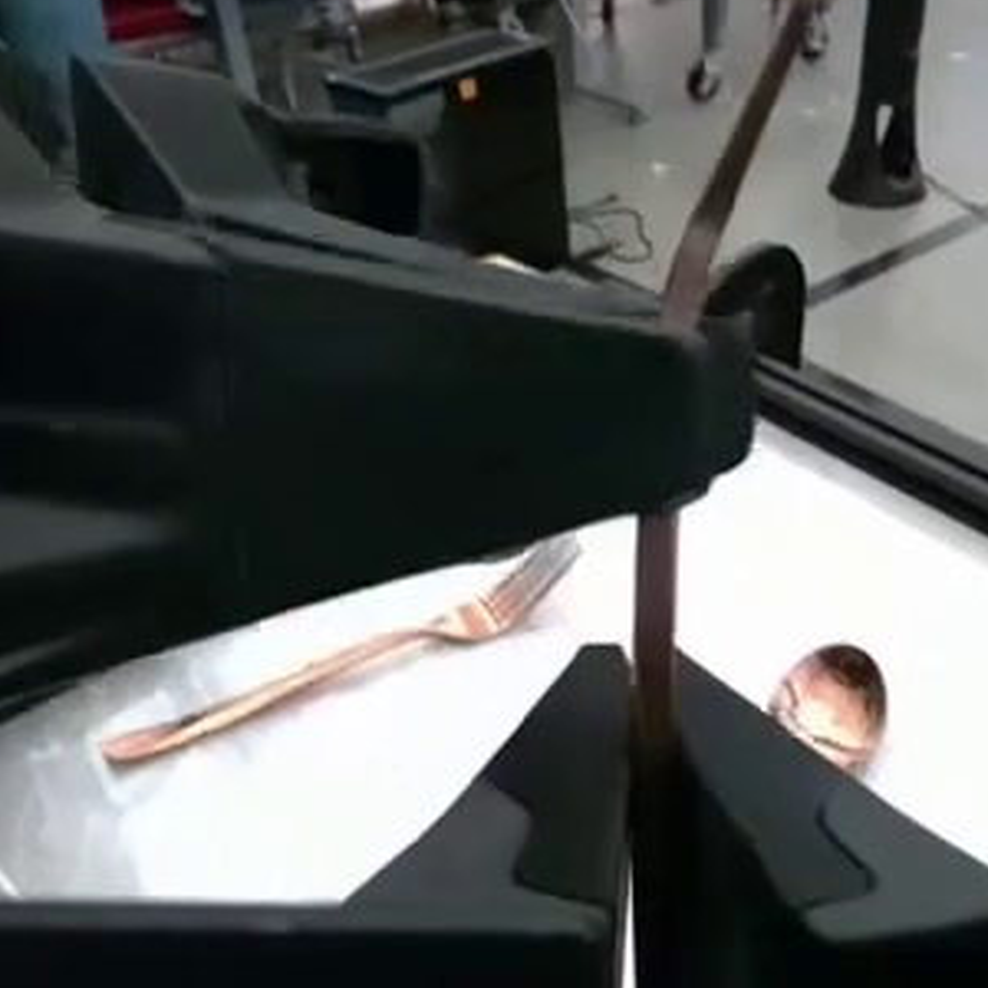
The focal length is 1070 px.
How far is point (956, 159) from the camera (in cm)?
285.4
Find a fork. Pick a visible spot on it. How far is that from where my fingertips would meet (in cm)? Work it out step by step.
Where the fingertips would meet: pixel (630, 672), depth ~ 10.9 cm
Fork: pixel (344, 660), depth ~ 38.5 cm
Ahead = object depth - fingertip depth = 38.5 - 10.9 = 27.6 cm
Right of the fingertips ~ -7.7 cm
Down from the fingertips ~ 4.3 cm
Distance = sqrt(ahead**2 + right**2 + down**2) = sqrt(27.6**2 + (-7.7)**2 + 4.3**2) = 29.0 cm
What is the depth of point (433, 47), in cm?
226.5
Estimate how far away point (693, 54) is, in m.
3.582
